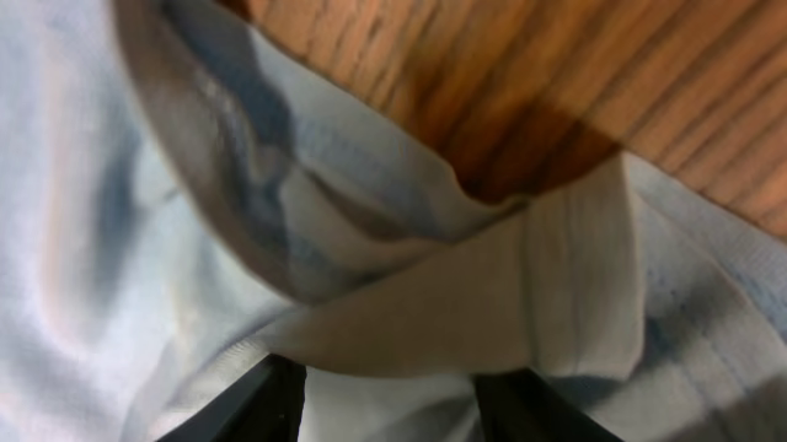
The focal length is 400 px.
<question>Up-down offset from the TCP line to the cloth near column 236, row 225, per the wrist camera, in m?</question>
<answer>up by 0.030</answer>
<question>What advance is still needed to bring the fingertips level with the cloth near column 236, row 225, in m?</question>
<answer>0.015</answer>
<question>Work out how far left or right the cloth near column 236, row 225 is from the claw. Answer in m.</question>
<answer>left by 0.037</answer>
